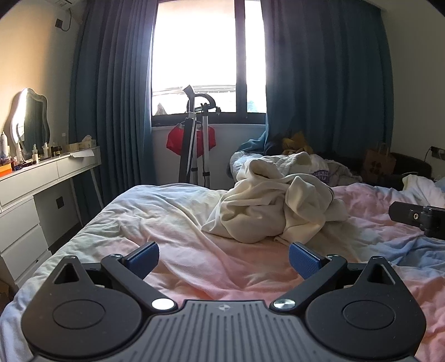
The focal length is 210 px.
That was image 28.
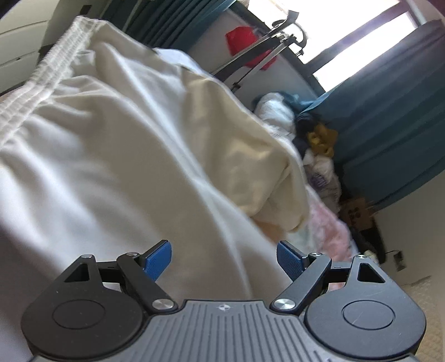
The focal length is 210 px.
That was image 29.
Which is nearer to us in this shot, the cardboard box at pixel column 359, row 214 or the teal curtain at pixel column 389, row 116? teal curtain
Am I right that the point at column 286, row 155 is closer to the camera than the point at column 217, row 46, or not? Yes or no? yes
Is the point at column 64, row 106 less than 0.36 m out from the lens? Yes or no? yes
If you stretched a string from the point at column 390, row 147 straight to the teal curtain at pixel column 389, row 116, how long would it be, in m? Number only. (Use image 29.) 0.28
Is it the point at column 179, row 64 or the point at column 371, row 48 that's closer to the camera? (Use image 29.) point at column 179, row 64
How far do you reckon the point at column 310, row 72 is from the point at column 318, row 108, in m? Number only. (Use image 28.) 0.31
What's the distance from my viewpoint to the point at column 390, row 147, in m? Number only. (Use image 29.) 1.34
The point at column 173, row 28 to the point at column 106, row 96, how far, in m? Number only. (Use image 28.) 0.93
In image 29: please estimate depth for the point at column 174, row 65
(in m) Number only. 0.32
